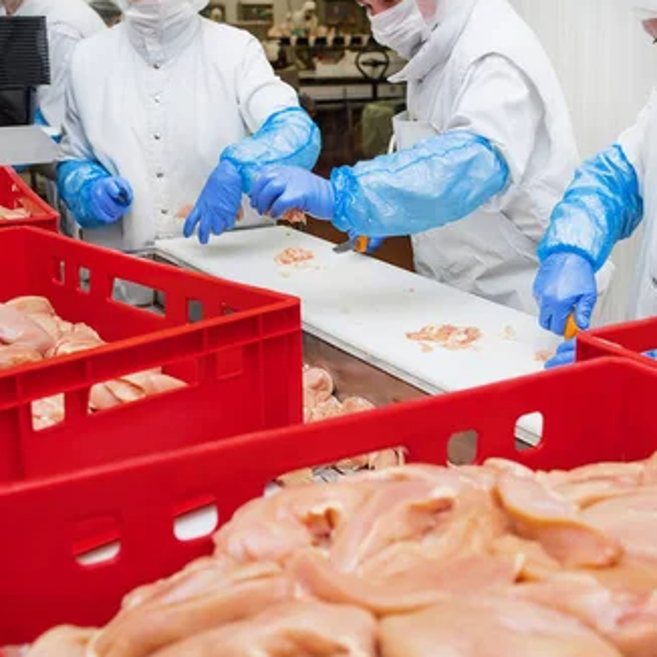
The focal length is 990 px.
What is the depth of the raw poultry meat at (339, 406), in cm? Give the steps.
Edges: (304, 363), (404, 463)
Actual span ≈ 29.9 cm
Apparent span = √((404 − 304)² + (463 − 363)²) = 141 px
Depth = focal length × actual span / apparent span = 990 × 29.9 / 141 = 209.9 cm
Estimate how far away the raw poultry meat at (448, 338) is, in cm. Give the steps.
Edges: (407, 338), (482, 334)
Actual span ≈ 17.3 cm
Apparent span = √((482 − 407)² + (338 − 334)²) = 75 px
Depth = focal length × actual span / apparent span = 990 × 17.3 / 75 = 228.4 cm
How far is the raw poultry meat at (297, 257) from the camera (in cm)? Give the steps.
Edges: (274, 256), (314, 256)
Actual span ≈ 12.4 cm
Apparent span = 314 − 274 = 40 px
Depth = focal length × actual span / apparent span = 990 × 12.4 / 40 = 306.9 cm
